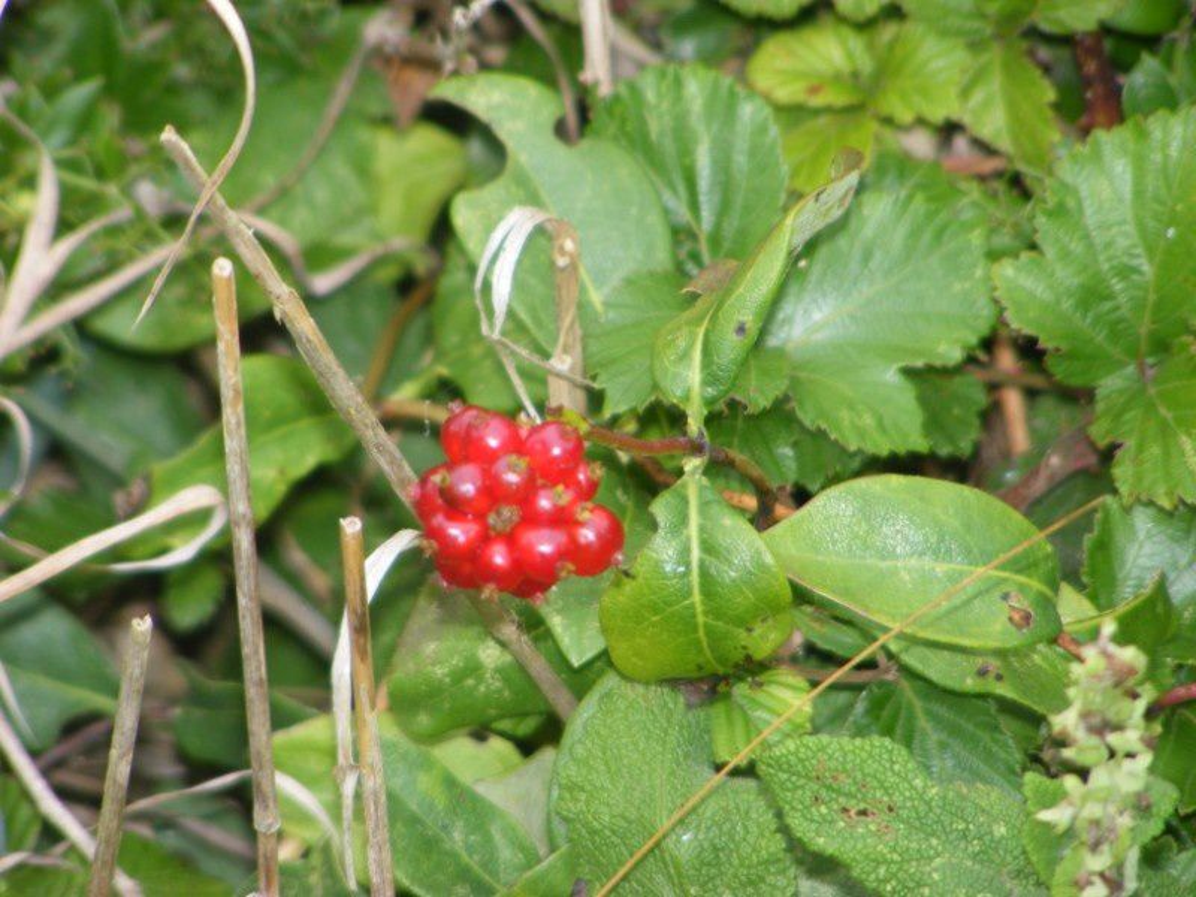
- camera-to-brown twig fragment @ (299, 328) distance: 311 millimeters
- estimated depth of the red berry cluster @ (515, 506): 315 millimeters
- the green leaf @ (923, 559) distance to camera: 332 millimeters
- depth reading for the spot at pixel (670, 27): 435 millimeters
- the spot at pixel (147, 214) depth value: 426 millimeters
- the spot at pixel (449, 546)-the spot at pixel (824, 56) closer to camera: The spot at pixel (449, 546)
